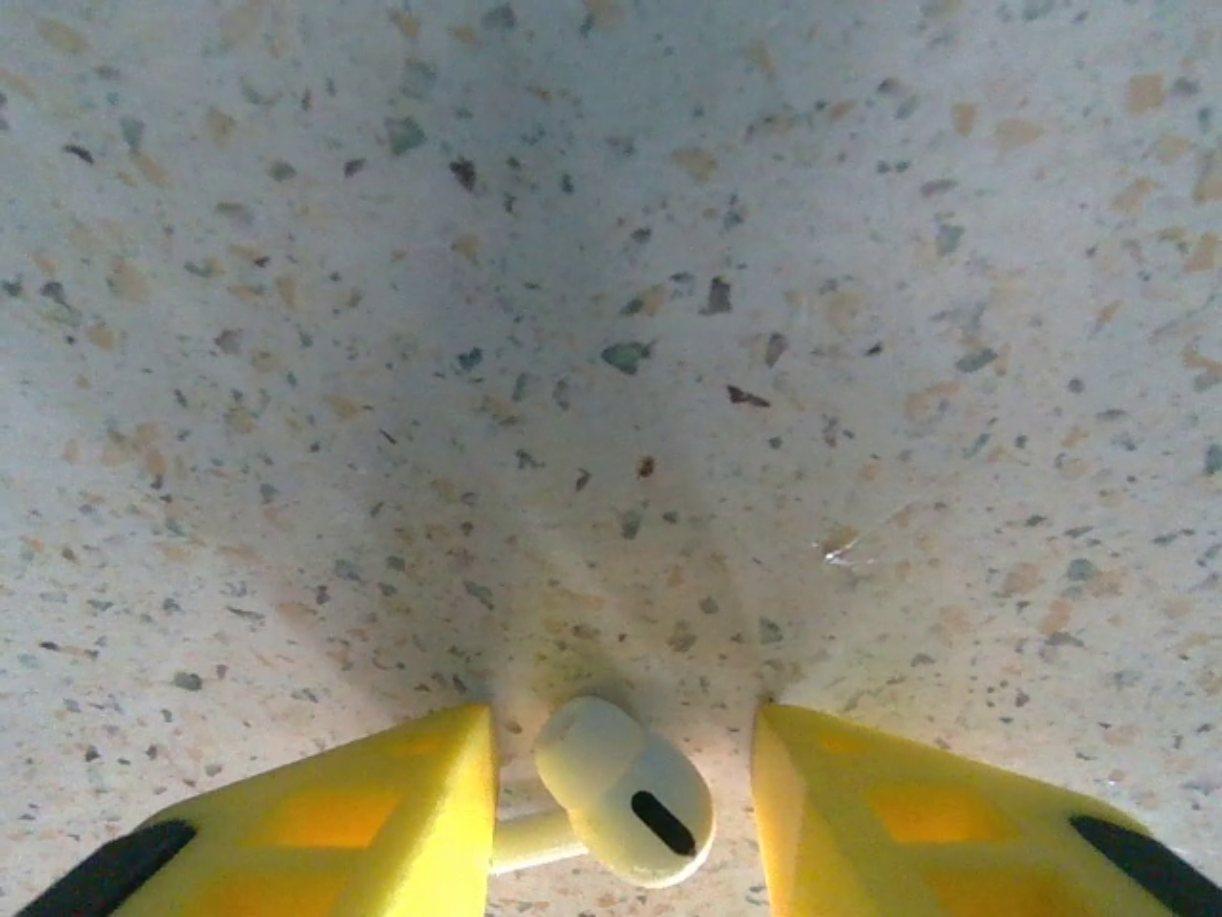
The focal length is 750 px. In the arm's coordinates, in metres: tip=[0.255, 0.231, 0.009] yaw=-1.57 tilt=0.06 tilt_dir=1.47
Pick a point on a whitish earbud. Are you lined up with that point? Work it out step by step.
Whitish earbud: at (621, 788)
Spot straight below the gripper: (625, 744)
Error right in the picture ≈ 0.000 m
Error up in the picture ≈ 0.001 m
Picture right, in the arm's axes = (cos(yaw), sin(yaw)) = (cos(-1.57), sin(-1.57)) = (0.001, -1.000)
Picture up, in the arm's axes = (-sin(yaw), cos(yaw)) = (1.000, 0.001)
Move = error right * picture right + error up * picture up = 0.000 * (0.001, -1.000) + 0.001 * (1.000, 0.001) = (0.001, 0.000) m
Goal = tip + move = (0.255, 0.231) + (0.001, 0.000) = (0.256, 0.231) m
Length of the move = sqrt(0.001^2 + 0.000^2) = 0.001 m
Lined up (within 0.02 m)? 0.001 < 0.02, so yes
